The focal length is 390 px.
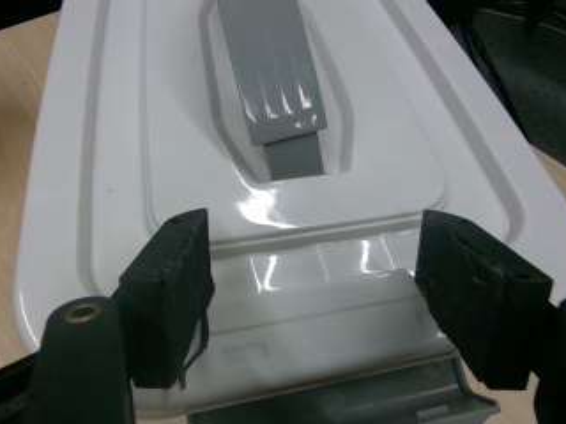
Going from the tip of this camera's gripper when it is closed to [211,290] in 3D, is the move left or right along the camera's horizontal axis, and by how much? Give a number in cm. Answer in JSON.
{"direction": "left", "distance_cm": 2.5}

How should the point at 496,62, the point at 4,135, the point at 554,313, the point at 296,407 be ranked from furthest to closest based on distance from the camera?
the point at 496,62 → the point at 4,135 → the point at 296,407 → the point at 554,313

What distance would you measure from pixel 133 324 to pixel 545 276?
7.0 cm

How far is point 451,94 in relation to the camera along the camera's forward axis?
0.492ft

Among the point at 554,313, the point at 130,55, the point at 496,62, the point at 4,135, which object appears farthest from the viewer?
the point at 496,62

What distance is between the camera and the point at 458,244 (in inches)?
3.00

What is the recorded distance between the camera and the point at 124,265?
106 mm

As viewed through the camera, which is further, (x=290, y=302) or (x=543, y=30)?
(x=543, y=30)

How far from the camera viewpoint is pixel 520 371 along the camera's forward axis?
0.07 meters

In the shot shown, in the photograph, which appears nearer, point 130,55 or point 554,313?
point 554,313

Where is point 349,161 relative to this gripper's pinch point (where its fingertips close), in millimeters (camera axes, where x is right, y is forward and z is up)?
(14, 18, 23)

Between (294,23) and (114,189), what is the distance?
0.243 feet

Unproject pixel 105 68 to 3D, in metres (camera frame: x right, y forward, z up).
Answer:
(-0.070, 0.149, 0.056)

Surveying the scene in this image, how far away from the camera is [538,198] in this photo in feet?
0.41

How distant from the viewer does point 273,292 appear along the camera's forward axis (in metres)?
0.10

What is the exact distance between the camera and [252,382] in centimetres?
9.1

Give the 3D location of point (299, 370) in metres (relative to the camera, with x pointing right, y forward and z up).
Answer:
(0.004, 0.093, -0.039)

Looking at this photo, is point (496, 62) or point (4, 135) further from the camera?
point (496, 62)

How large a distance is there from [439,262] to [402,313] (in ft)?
0.05

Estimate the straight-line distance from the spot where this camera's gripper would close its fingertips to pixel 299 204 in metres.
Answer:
0.01

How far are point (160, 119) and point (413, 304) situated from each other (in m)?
0.10

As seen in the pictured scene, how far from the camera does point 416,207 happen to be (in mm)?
120

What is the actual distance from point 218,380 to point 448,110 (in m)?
0.13

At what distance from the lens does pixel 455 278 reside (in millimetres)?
77

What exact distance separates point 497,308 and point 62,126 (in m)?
0.14

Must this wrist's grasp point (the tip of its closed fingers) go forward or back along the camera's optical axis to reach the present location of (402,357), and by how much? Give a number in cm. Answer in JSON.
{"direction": "back", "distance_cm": 2.7}

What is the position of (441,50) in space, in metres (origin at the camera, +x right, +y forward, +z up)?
(0.067, 0.162, 0.069)
